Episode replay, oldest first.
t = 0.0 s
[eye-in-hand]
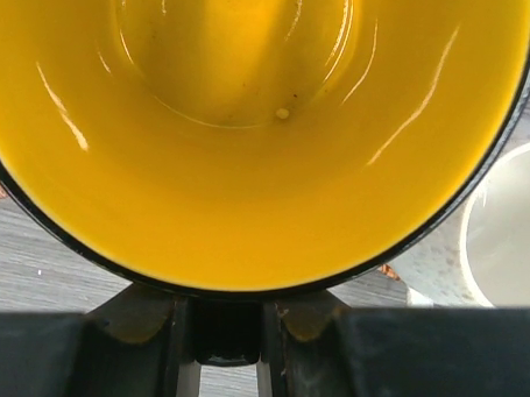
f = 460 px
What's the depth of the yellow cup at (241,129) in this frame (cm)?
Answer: ~14.0 cm
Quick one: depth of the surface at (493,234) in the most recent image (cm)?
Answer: ~23.5 cm
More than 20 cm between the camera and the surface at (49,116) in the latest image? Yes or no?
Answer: no
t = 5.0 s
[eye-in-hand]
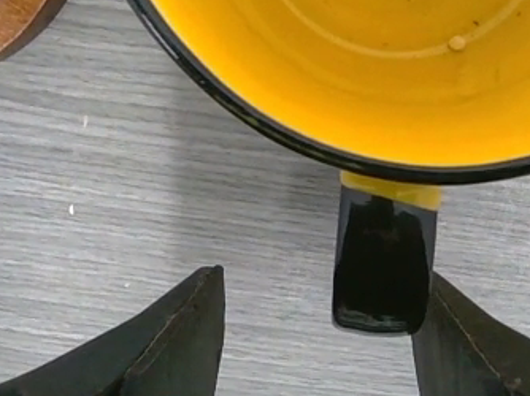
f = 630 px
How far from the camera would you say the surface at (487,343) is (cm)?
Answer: ~9.3 cm
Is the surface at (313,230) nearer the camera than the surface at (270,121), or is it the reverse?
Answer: the surface at (270,121)
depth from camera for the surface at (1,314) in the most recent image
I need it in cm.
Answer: ~20.3 cm
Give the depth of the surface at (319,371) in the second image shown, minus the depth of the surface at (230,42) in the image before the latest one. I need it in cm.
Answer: 5.9 cm
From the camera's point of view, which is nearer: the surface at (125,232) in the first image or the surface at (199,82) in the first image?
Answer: the surface at (125,232) in the first image
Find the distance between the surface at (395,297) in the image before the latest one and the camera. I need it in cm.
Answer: ~28.6 cm
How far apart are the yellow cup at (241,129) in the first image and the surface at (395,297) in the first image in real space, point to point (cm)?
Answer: ~18.9 cm
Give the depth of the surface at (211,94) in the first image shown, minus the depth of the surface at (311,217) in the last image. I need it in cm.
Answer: -4.2 cm
